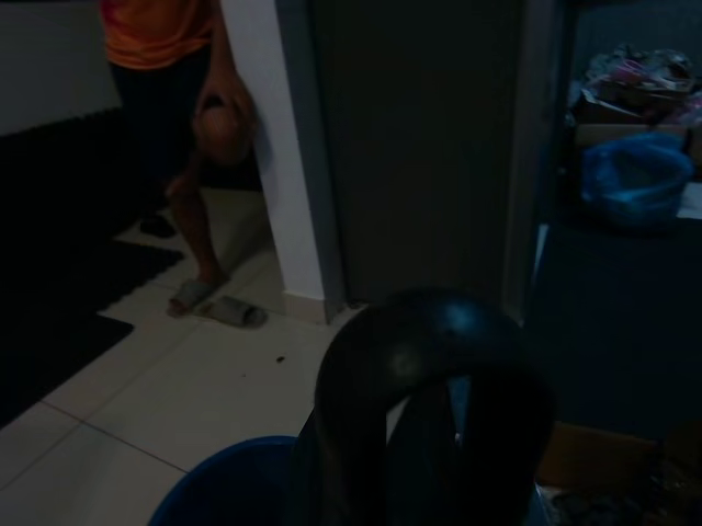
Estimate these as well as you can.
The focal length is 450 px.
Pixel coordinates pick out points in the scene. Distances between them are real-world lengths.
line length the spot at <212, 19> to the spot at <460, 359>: 1.130m
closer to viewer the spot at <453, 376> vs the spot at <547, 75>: the spot at <453, 376>
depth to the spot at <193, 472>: 0.625m
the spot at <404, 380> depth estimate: 0.066m
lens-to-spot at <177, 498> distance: 0.596m
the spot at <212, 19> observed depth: 0.989m
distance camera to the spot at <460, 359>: 0.068m
